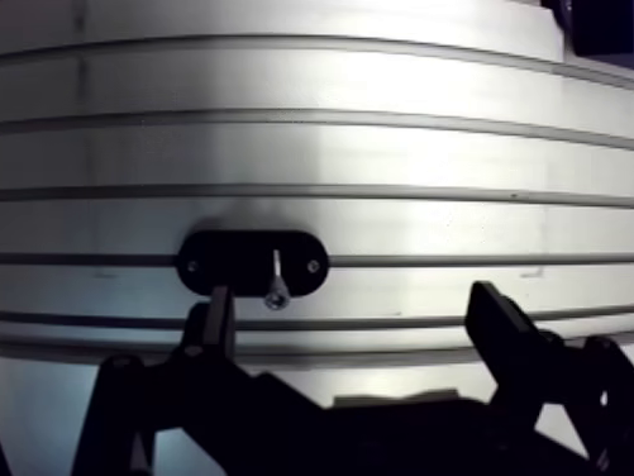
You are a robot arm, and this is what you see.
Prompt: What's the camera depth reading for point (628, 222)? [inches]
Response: 14.3

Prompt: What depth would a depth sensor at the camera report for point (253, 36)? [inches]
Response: 11.7

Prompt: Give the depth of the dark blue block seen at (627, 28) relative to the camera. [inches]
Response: 10.0

